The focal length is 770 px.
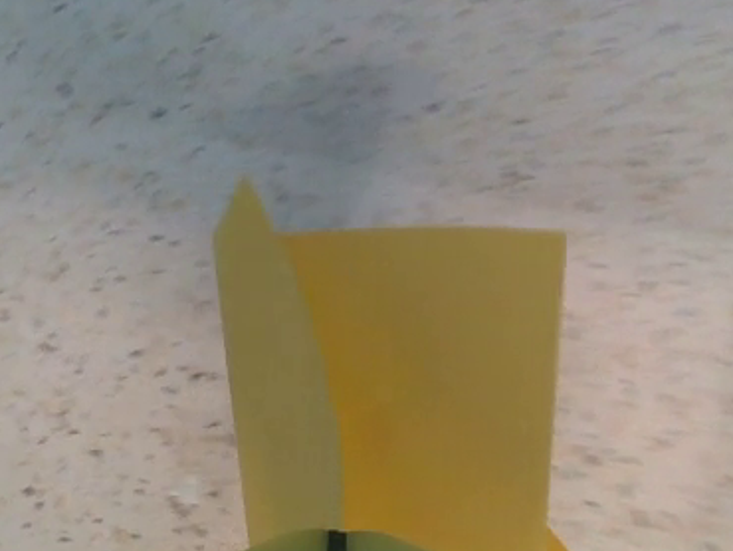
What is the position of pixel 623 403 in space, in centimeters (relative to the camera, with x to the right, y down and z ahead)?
(7.0, 3.5, 21.4)

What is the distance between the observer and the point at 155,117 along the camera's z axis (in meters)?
0.20

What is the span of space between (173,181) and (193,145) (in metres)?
0.01

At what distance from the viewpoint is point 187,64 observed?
0.678 ft

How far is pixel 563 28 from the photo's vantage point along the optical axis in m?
0.22

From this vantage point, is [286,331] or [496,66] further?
[496,66]

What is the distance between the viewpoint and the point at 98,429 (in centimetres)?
19.7

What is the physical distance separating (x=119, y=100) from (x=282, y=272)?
0.07 metres

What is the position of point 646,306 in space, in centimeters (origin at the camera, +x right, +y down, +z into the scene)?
(7.7, 0.9, 21.7)

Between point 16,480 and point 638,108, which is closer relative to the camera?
point 16,480

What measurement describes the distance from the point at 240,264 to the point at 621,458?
0.12 meters

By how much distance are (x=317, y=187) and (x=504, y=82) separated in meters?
0.06

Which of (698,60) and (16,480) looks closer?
(16,480)

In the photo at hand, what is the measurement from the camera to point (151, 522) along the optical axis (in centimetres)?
19.7

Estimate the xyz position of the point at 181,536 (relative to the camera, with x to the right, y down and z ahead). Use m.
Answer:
(-0.048, 0.068, 0.198)

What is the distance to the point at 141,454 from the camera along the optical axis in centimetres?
19.8

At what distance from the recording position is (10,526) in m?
0.19

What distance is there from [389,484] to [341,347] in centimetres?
3.8

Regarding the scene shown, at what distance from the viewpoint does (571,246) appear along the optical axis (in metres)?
0.21

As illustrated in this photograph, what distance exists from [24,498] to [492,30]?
0.582 ft

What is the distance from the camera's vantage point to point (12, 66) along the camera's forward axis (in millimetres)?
201
